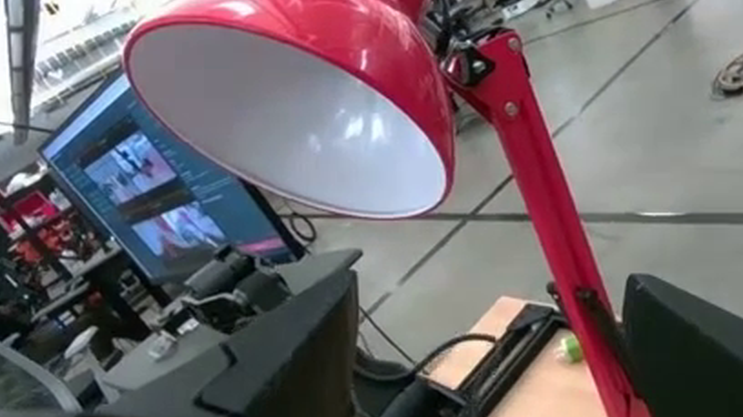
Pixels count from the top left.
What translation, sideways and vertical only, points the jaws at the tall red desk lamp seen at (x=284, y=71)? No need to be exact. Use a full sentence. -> You point straight at the tall red desk lamp seen at (x=284, y=71) after moving 0.07 m left and 0.02 m up.
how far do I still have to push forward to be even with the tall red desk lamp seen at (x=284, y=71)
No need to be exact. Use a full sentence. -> Only counting the approach direction, the tall red desk lamp seen at (x=284, y=71) is forward of the fingertip plane by 0.15 m.
